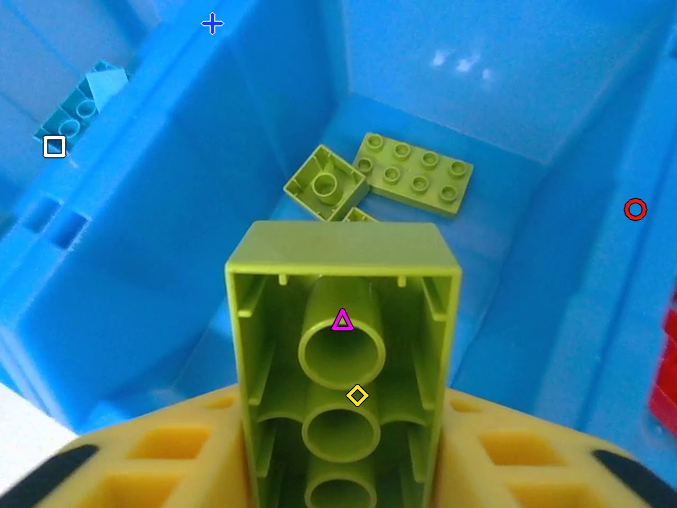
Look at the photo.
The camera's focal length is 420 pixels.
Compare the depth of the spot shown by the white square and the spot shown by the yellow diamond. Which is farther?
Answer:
spot shown by the white square
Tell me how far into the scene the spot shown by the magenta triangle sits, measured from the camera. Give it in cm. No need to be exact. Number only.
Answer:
6
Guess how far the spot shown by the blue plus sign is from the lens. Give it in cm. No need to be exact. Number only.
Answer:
14
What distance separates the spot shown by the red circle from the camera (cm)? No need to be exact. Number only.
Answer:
11
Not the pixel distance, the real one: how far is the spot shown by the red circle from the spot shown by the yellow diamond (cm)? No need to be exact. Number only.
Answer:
10
